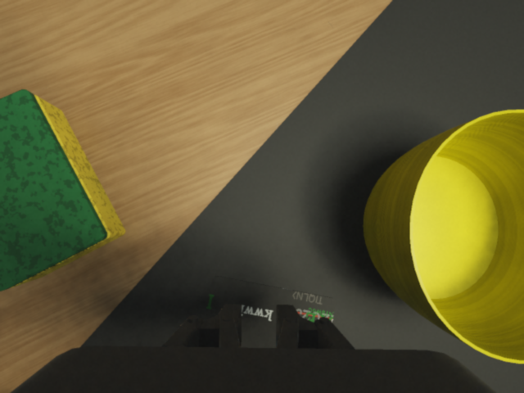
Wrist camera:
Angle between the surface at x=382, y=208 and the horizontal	86 degrees
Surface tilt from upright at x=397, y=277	3 degrees
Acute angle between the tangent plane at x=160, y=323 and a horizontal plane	0 degrees
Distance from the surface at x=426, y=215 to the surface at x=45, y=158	9.4 inches
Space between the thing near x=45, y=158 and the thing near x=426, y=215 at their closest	5.9 inches
